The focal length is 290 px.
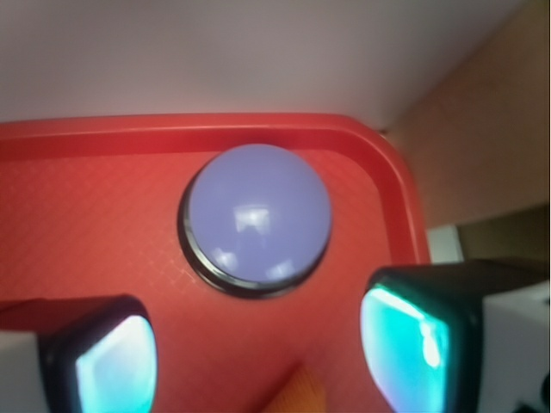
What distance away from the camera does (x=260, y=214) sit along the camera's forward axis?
13.0cm

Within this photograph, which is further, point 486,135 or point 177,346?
point 177,346

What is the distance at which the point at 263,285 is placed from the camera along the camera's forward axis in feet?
0.429

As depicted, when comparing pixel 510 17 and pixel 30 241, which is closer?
pixel 510 17

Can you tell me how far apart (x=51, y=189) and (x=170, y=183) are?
68 millimetres

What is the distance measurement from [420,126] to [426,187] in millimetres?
34

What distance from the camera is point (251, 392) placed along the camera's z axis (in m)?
0.145

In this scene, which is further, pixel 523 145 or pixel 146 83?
pixel 146 83

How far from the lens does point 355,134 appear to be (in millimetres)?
165

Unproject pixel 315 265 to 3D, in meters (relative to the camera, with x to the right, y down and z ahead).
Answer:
(0.027, 0.027, 0.140)

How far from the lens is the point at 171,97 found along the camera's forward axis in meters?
0.148

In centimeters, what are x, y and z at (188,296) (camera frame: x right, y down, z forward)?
(-4.0, 4.6, 15.3)

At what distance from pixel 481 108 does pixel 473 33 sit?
34mm

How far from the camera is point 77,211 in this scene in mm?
155

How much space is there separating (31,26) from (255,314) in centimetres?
16.7

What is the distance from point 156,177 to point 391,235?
5.64 inches

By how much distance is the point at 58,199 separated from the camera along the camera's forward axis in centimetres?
15.5

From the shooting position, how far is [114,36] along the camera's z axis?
11.2 centimetres

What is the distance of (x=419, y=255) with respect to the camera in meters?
0.152

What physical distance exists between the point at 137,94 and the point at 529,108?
175 mm

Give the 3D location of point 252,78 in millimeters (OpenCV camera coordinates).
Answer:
(-4, -66, 140)
